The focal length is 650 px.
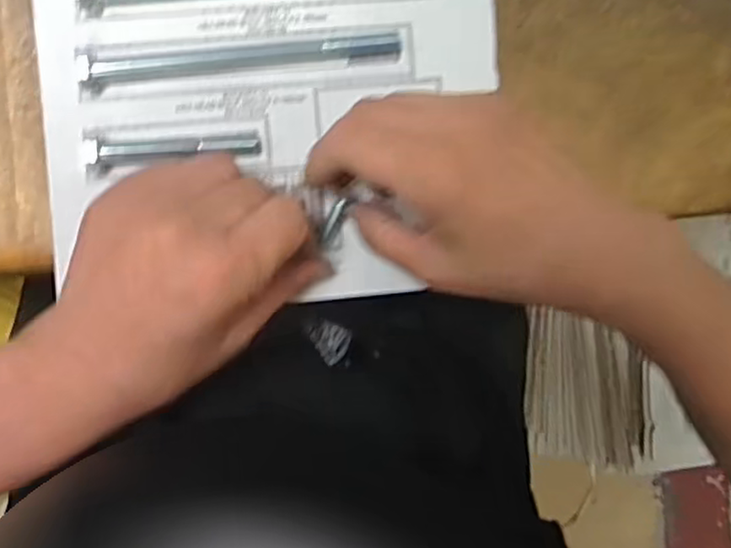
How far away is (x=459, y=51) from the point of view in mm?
326

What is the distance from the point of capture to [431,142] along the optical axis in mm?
245

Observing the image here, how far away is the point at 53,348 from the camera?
24.2cm

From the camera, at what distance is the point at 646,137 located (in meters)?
0.385

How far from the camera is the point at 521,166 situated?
0.255 m

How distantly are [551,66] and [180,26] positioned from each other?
0.205 metres

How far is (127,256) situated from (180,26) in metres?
0.131

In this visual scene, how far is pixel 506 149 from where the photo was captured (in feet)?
0.826

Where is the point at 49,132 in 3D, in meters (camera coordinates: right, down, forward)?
(-0.152, -0.068, 0.289)

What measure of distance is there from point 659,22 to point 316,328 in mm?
267

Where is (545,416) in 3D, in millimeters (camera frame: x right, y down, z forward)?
(293, 235, 1169)

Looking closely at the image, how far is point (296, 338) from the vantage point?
406 mm

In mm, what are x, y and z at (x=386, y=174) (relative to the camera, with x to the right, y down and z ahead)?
(6, -39, 248)

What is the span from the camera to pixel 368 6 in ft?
1.030

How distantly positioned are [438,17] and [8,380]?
0.843 feet

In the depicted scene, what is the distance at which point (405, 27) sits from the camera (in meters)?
0.319

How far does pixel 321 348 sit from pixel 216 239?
0.183 m
